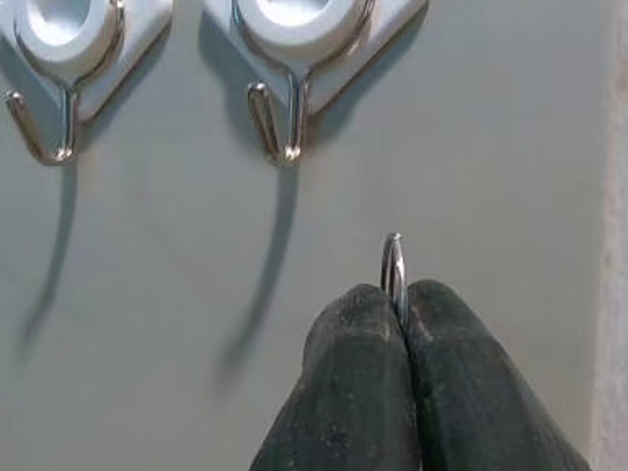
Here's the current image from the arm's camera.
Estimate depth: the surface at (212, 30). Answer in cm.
approximately 15.3 cm

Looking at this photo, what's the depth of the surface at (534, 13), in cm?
approximately 12.7 cm

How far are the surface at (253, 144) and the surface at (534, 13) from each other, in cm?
approximately 6.3 cm

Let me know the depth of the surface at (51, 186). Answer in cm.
approximately 17.2 cm

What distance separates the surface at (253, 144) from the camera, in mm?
approximately 150 mm

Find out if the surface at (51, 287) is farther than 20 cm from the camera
no

